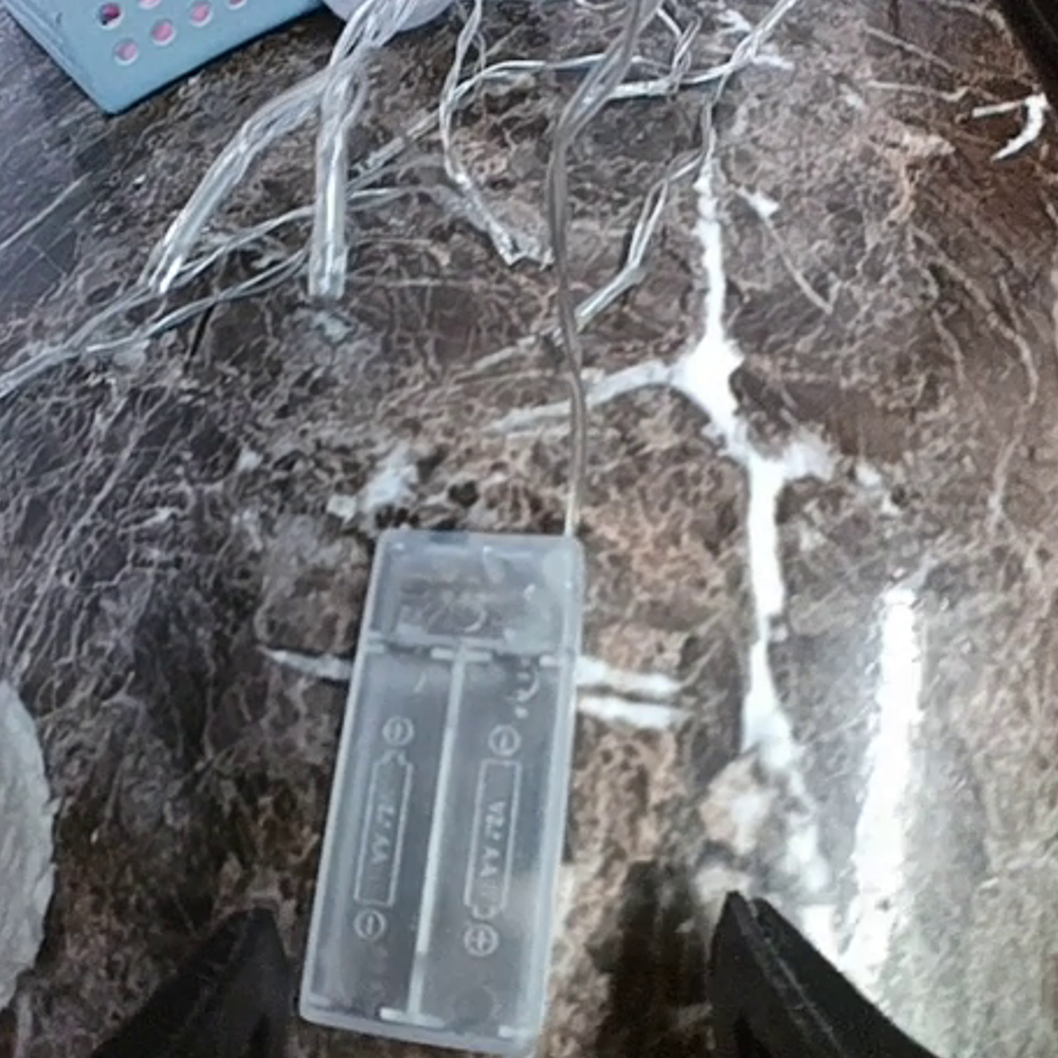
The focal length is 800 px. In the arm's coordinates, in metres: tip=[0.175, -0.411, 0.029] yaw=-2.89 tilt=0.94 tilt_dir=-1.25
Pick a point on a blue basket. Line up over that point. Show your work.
Blue basket: pixel (126, 29)
Where the gripper would land: (513, 947)
Gap right in the picture ≈ -0.119 m
Gap up in the picture ≈ 0.253 m
Picture right, in the arm's axes = (cos(yaw), sin(yaw)) = (cos(-2.89), sin(-2.89)) = (-0.969, -0.249)
Picture up, in the arm's axes = (-sin(yaw), cos(yaw)) = (0.249, -0.969)
Move = gap right × picture right + gap up × picture up = -0.119 × (-0.969, -0.249) + 0.253 × (0.249, -0.969) = (0.178, -0.216) m
New position = tip + move = (0.175, -0.411) + (0.178, -0.216) = (0.353, -0.627) m
Distance to move = √(0.178² + (-0.216)²) = 0.280 m
Lined up before the move (within 0.02 m)? 0.280 ≥ 0.02, so no
